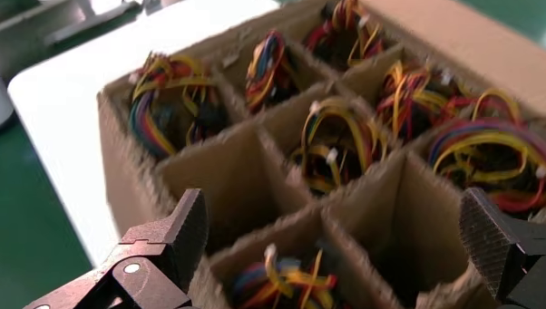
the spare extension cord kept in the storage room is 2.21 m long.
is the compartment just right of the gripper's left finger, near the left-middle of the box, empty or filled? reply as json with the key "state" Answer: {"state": "empty"}
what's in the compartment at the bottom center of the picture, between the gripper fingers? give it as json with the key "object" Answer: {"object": "bundle of colorful wires"}
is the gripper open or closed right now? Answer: it's open
What's the range from the camera to the box at pixel <500, 57>? Answer: 0.324 m.
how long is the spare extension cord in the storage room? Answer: 2.21 m
